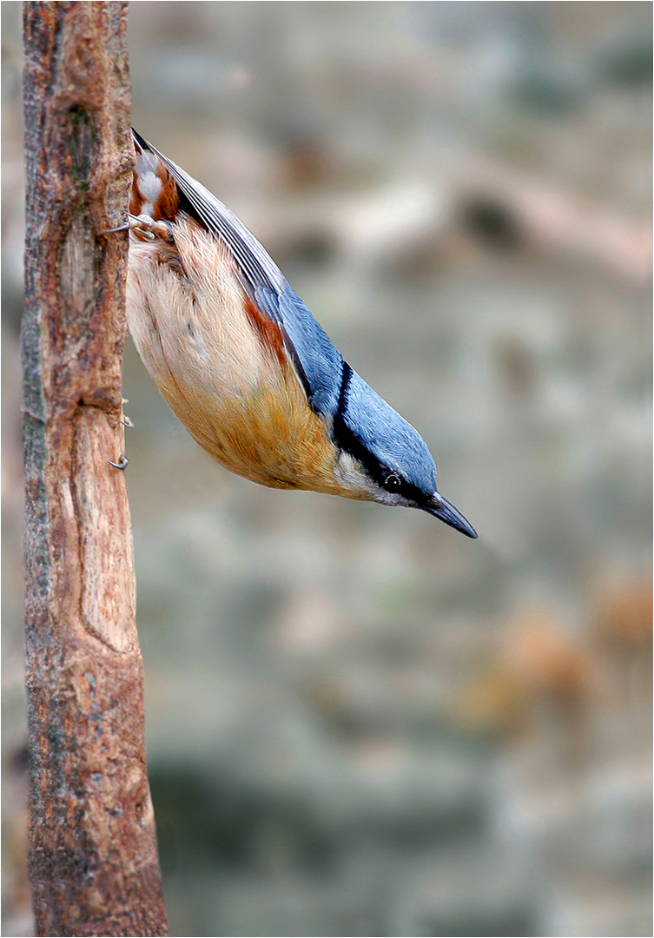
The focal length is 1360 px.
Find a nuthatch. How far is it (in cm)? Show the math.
Pixel: (257, 356)
Edges: (130, 201), (468, 537)
Size in pixels = √((468 - 130)² + (537 - 201)²) = 477 px
Actual size ≈ 12.2 cm
Depth = focal length · actual size / size in pixels = 1360 · 12.2 / 477 = 34.8 cm
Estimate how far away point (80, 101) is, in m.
0.268
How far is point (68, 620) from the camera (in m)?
0.288
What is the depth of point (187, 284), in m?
0.344
